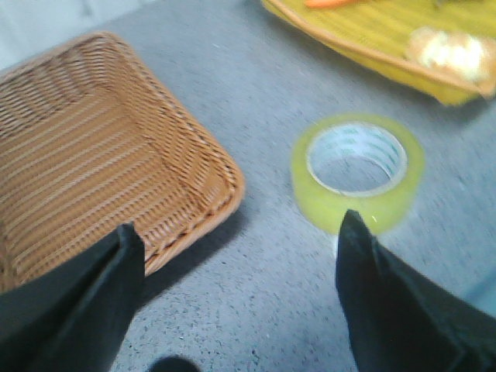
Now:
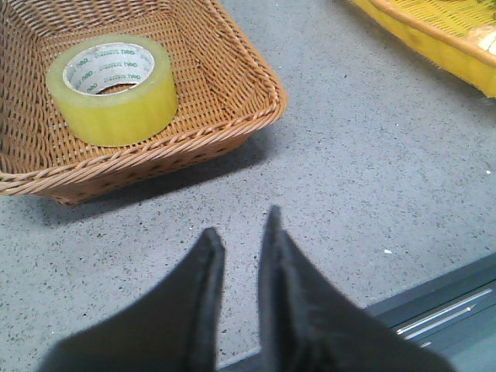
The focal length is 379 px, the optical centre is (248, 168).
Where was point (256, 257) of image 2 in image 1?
[254, 351]
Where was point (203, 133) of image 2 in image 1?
[167, 245]
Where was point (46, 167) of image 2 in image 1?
hidden
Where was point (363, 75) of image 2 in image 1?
[316, 106]
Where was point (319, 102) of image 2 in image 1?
[280, 149]
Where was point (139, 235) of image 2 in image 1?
[130, 358]
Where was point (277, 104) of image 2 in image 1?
[235, 188]
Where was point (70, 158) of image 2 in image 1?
hidden
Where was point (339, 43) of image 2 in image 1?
[286, 75]
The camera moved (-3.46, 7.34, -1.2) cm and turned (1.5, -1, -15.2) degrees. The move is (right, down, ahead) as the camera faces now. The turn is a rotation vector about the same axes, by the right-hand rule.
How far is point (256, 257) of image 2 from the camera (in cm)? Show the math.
In image 1: (254, 351)
Lens distortion: small
With the camera's turn undone = (254, 351) rotated by (-1.5, 1, 15.2) degrees = (211, 359)
Disparity in y = 359 − 257 = 102 px
Pixels from centre = 359 − 168 = 191 px
Depth = (focal length × move down − pixels from centre × move ahead) / disparity = (379 × 7.34 − 191 × (-1.2)) / 102 = (2781.86 − (-229.2)) / 102 = 3011.06 / 102 = 29.5 cm
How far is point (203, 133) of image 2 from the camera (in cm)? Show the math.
In image 1: (167, 245)
Lens distortion: small
With the camera's turn undone = (167, 245) rotated by (-1.5, 1, 15.2) degrees = (155, 232)
Disparity in y = 232 − 133 = 99 px
Pixels from centre = 232 − 168 = 64 px
Depth = (focal length × move down − pixels from centre × move ahead) / disparity = (379 × 7.34 − 64 × (-1.2)) / 99 = (2781.86 − (-76.8)) / 99 = 2858.66 / 99 = 28.9 cm
